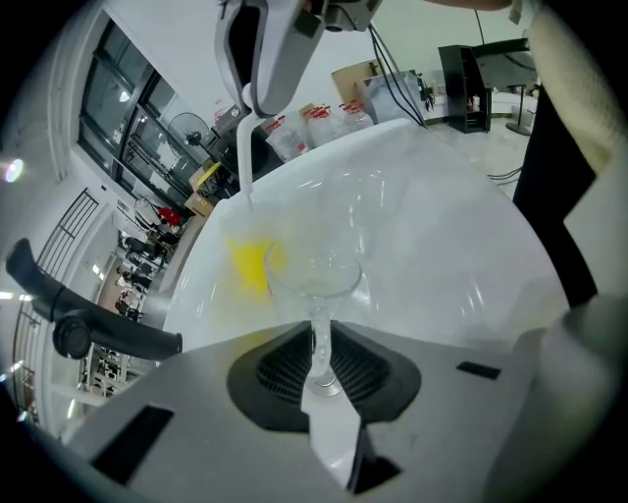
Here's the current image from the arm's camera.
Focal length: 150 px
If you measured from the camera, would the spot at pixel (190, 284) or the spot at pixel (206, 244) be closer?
The spot at pixel (190, 284).
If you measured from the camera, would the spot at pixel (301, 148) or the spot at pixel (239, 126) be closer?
The spot at pixel (239, 126).
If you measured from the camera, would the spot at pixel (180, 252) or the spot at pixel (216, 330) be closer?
The spot at pixel (216, 330).
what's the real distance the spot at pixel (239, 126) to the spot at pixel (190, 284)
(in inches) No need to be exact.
About 9 inches.
